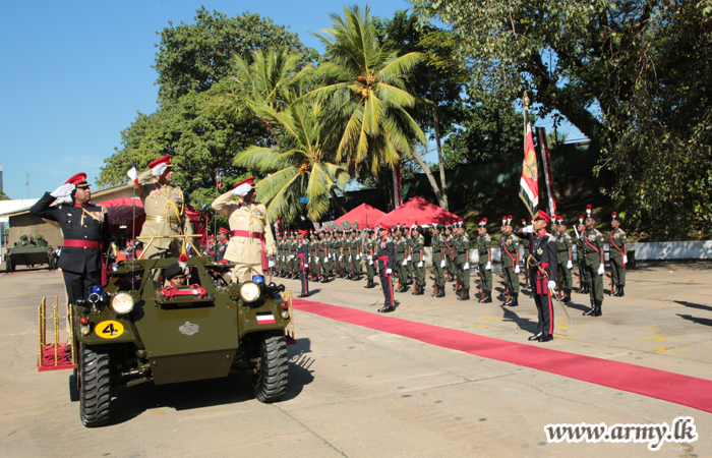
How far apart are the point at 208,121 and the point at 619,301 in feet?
82.3

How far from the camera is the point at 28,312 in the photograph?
45.0ft

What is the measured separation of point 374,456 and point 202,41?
131 feet

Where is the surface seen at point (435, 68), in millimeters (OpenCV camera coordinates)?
(3595, -7213, 25391)

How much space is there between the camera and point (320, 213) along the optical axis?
26797 mm

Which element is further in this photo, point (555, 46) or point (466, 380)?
point (555, 46)

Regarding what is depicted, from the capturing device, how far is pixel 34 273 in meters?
31.8

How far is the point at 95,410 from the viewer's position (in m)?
4.77

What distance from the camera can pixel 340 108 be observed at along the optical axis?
23094mm

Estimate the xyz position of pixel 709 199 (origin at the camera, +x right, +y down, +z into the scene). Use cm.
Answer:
(1060, -87, 1691)

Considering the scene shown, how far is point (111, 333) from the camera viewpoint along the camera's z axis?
15.6 feet

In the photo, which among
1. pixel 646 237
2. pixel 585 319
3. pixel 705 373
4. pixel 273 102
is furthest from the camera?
pixel 273 102

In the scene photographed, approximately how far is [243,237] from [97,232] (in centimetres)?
169

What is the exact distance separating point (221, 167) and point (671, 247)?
77.3ft

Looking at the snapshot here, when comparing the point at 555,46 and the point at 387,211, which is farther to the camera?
the point at 387,211

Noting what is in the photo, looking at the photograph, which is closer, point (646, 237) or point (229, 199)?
point (229, 199)

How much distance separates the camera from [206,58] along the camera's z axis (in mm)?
40562

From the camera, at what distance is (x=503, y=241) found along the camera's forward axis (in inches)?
497

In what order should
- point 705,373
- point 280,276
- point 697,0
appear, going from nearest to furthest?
point 705,373 < point 697,0 < point 280,276

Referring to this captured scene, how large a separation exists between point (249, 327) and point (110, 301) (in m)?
1.23

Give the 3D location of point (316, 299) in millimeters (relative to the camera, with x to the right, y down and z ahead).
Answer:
(-1039, 1876, 14969)

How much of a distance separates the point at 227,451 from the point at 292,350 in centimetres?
387

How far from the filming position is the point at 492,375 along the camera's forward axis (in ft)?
20.7
